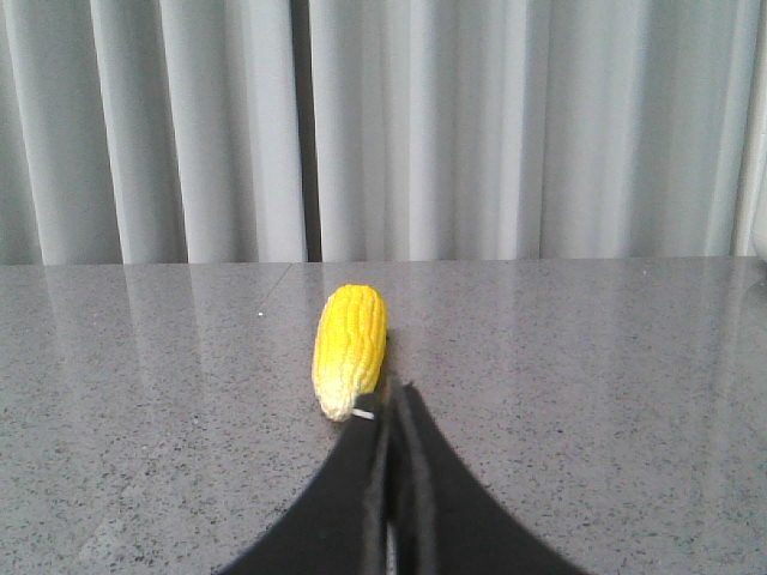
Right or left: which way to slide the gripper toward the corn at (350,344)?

left

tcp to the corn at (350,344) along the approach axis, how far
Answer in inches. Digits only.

9.6

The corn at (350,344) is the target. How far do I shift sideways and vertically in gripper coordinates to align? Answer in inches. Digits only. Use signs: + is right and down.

(-0.9, 4.2)

